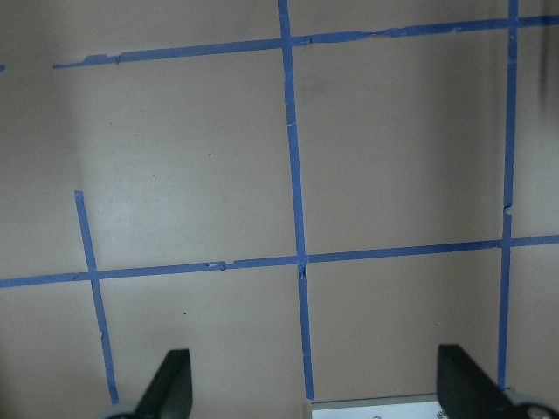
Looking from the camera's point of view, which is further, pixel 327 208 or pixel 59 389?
pixel 59 389

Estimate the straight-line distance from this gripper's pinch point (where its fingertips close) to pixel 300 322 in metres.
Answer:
0.340

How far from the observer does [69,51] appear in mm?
427

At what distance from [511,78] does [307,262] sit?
11.73 inches

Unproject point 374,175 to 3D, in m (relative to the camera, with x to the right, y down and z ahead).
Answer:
(0.104, -0.038, 0.454)

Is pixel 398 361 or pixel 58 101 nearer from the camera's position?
pixel 58 101

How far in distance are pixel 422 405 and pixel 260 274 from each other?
0.259 meters

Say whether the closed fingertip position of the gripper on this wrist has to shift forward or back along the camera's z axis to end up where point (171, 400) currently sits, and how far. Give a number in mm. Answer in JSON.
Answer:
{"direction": "back", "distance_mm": 39}

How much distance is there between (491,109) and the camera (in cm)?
43.9

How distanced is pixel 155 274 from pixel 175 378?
37.2 centimetres

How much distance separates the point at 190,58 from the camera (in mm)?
429

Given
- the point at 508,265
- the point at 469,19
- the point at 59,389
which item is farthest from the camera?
the point at 59,389

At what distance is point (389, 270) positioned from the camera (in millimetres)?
477

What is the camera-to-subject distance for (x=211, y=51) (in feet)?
1.403

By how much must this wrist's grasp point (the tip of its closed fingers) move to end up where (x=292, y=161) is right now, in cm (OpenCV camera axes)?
(0.0, -11.2, 29.1)

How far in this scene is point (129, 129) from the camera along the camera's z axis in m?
0.444

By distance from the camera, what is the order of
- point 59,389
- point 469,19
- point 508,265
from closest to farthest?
point 469,19, point 508,265, point 59,389

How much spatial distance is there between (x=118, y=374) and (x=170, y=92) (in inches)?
13.78

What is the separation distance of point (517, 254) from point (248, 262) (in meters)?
0.313

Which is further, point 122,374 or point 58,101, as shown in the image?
point 122,374

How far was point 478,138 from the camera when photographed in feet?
1.461

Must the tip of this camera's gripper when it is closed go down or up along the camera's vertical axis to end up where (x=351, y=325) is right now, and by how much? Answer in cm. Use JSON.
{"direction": "down", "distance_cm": 8.2}

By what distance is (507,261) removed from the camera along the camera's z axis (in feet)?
1.554

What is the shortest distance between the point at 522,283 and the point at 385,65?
0.301 m

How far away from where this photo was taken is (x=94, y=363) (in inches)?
19.77

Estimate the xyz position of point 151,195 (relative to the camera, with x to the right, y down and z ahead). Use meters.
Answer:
(-0.146, -0.016, 0.459)

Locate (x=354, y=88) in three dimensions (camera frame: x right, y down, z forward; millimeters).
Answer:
(78, -130, 435)
